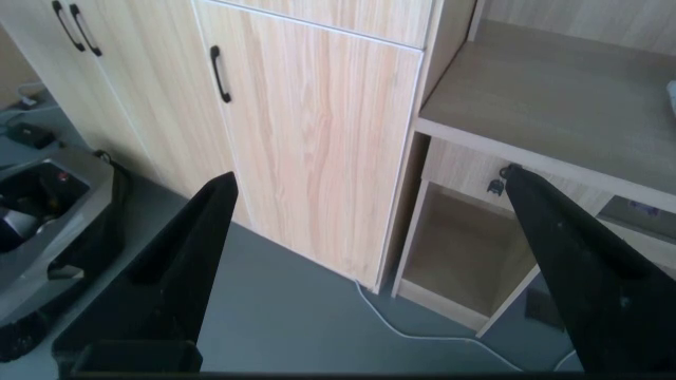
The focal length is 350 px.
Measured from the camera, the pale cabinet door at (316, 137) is 688 millimetres away.
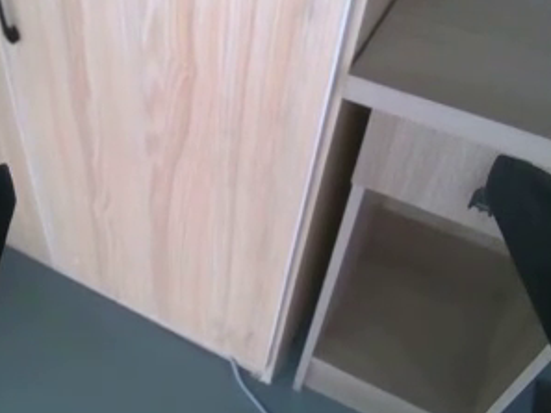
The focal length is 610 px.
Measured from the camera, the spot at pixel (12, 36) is 685 millimetres away.
